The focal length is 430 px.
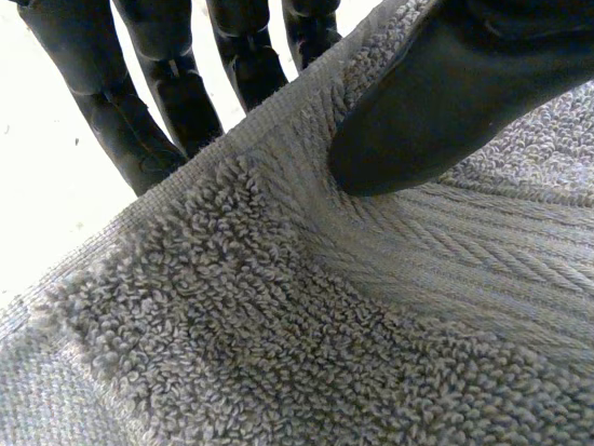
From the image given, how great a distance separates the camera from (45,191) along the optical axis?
462 millimetres

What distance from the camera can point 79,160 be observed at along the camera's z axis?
18.67 inches

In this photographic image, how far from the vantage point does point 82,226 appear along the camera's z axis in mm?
487

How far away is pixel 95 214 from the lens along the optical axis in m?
0.492

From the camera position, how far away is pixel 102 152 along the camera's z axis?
1.592 ft

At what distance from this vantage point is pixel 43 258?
18.63 inches

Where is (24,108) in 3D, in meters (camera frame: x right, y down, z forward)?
(-0.287, -0.121, 0.439)

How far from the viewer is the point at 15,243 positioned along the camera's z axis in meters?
0.457

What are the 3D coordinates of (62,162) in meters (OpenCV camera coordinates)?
(-0.262, -0.067, 0.466)

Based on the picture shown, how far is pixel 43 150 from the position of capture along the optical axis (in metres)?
0.455

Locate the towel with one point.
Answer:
(325, 334)
